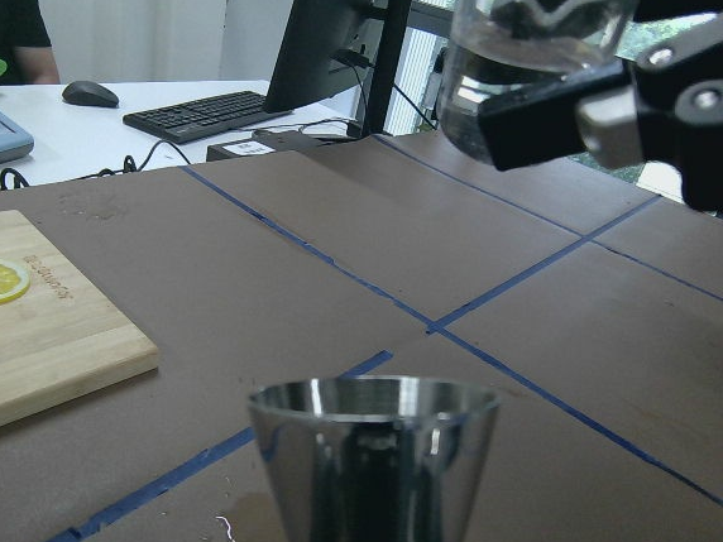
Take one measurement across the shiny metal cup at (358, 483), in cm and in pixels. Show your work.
Physical size ~ 3.7 cm
Edge pixels: (271, 483), (477, 483)
Size in the image = 477 - 271 = 206 px
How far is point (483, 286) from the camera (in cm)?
63.2
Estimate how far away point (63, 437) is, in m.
0.35
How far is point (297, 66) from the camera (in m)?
0.91
